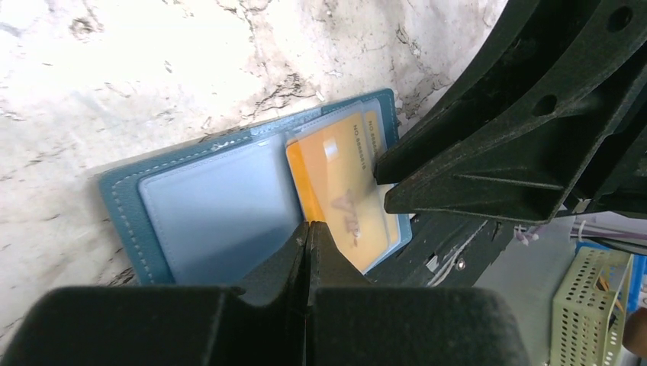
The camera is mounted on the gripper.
Along the approach axis only, how far from the fingertips to the gold credit card at pixel (340, 196)?
2.5 centimeters
The gold credit card at pixel (340, 196) sideways from the fingers: how far?
right by 1.5 centimeters
